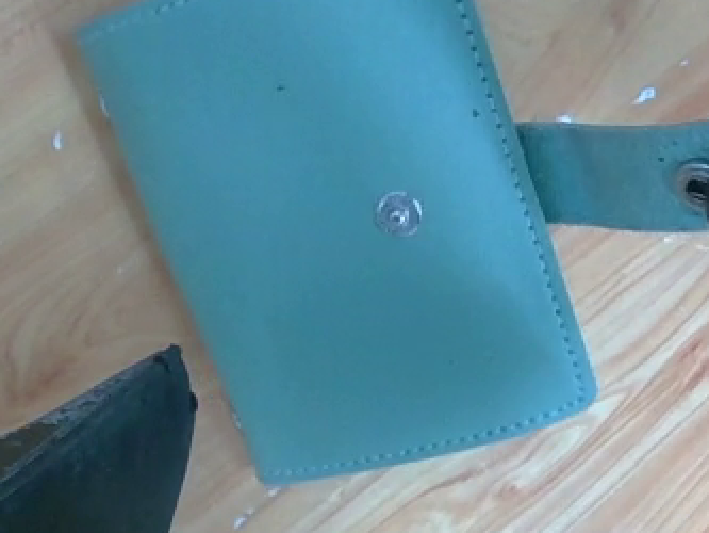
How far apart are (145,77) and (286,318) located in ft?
0.177

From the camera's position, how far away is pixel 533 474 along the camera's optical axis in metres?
0.243

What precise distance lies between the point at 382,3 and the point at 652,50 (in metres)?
0.106

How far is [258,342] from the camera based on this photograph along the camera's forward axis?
0.637 feet

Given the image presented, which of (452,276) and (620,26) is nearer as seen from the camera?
(452,276)

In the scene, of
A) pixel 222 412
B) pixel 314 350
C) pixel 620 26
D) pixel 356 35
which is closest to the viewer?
pixel 356 35

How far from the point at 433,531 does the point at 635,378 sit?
71 mm

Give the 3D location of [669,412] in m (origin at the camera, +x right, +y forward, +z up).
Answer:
(0.091, 0.257, -0.042)

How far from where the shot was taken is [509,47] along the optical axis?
0.225 metres

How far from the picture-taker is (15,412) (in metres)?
0.198

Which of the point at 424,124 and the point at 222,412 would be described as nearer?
the point at 424,124

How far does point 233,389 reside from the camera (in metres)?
0.200

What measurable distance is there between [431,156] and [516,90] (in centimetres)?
6.6

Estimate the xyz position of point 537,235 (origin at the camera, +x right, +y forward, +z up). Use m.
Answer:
(0.035, 0.171, 0.006)

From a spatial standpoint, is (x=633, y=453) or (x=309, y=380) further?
(x=633, y=453)

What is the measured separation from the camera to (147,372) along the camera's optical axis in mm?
136

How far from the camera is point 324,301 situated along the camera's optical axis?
18.6 cm

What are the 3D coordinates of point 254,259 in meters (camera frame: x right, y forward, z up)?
(-0.019, 0.188, 0.001)

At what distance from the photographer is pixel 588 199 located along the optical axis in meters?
0.162

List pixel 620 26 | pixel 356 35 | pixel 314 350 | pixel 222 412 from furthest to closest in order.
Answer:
pixel 620 26, pixel 222 412, pixel 314 350, pixel 356 35

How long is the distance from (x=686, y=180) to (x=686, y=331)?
0.404 ft

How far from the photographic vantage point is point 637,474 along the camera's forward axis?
0.256m
